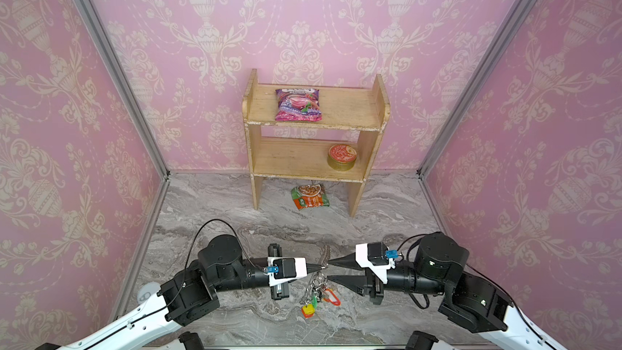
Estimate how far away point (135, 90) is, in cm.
97.4
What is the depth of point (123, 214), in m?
0.962
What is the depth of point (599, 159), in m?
0.588
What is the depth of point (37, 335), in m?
0.622
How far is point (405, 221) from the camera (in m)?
1.068
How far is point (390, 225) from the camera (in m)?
1.049
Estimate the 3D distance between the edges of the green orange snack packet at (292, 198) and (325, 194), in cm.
13.9
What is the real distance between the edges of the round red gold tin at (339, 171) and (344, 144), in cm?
10.3
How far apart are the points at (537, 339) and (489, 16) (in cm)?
86.6
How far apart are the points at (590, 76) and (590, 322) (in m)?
0.546
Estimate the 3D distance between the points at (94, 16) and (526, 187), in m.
1.326
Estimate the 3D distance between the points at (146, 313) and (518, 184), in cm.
99.7
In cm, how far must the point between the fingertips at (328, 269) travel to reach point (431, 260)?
19.1
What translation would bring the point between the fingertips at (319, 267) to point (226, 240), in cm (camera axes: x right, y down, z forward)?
-16.9, -6.7, -8.7
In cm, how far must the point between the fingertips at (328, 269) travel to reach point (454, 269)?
21.6
